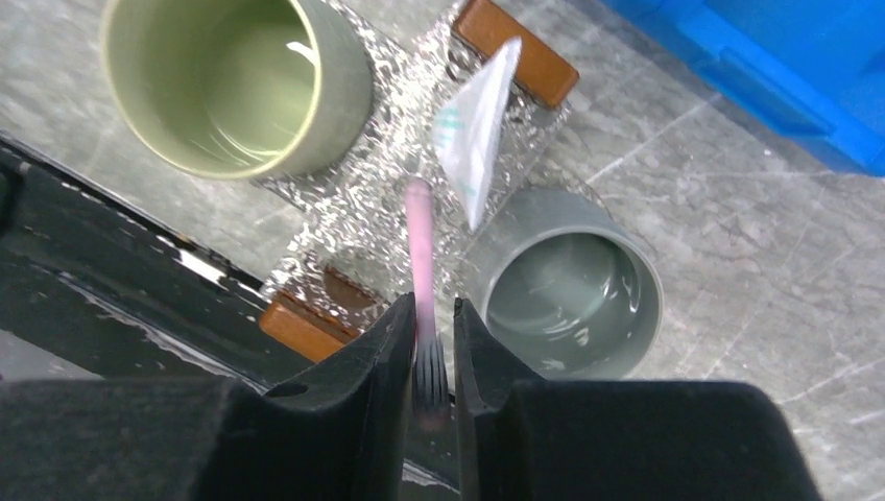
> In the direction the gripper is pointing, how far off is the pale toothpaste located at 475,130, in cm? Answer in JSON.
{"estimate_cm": 2.5}
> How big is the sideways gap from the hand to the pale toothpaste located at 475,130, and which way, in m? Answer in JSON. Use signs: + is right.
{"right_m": 0.013}
